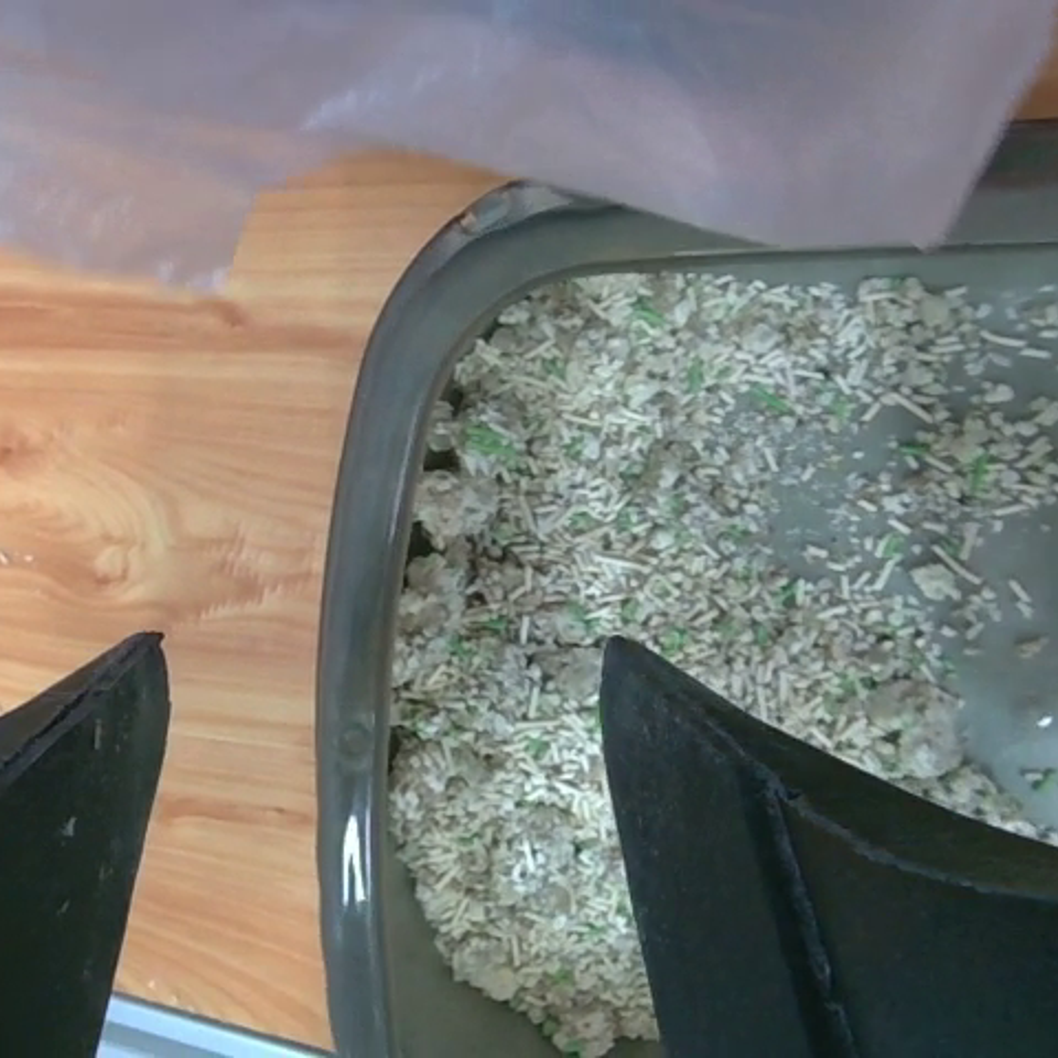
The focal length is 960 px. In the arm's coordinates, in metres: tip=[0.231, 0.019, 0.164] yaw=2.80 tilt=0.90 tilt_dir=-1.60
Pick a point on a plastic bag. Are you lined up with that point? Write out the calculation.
Plastic bag: pixel (84, 122)
Going straight down, the gripper lands at: (547, 579)
Offset right in the picture ~ -0.173 m
Offset up in the picture ~ 0.154 m
Picture right, in the arm's axes = (cos(yaw), sin(yaw)) = (cos(2.80), sin(2.80)) = (-0.942, 0.335)
Picture up, in the arm's axes = (-sin(yaw), cos(yaw)) = (-0.335, -0.942)
Move = offset right * picture right + offset up * picture up = -0.173 * (-0.942, 0.335) + 0.154 * (-0.335, -0.942) = (0.111, -0.203) m
New position = tip + move = (0.231, 0.019) + (0.111, -0.203) = (0.342, -0.184) m
Distance to move = sqrt(0.111**2 + (-0.203)**2) = 0.231 m
Lined up (within 0.02 m)? 0.231 >= 0.02, so no
